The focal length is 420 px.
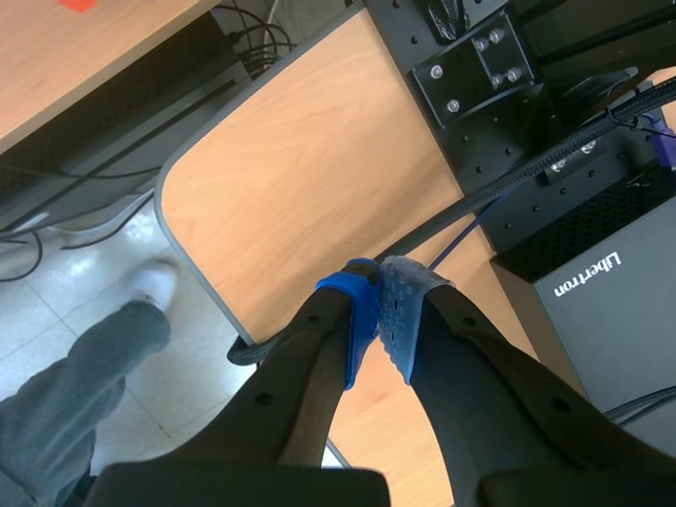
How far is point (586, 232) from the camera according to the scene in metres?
0.34

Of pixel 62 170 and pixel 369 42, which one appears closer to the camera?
pixel 369 42

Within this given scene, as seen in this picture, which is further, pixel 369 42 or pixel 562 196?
pixel 562 196

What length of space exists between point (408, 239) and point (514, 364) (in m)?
0.29

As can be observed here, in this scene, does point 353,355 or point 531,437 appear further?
point 353,355

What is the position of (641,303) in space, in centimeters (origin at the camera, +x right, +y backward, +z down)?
(24.3, -33.3, 3.4)

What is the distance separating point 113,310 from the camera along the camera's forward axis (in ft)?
3.45

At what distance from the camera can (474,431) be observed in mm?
82

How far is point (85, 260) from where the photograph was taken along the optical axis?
101.1 cm

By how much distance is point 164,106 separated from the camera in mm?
492

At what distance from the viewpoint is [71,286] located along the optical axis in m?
1.02

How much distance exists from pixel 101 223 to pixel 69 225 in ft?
0.24

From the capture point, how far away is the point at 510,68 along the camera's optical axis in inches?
12.08

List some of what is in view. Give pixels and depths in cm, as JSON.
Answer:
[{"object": "black box", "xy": [602, 286], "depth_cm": 32.7}]

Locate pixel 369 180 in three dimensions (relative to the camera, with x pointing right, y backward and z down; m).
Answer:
(0.024, -0.362, -0.071)

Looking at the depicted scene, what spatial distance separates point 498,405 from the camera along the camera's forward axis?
7.3cm

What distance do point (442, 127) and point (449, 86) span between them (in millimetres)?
32

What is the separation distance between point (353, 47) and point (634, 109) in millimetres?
205
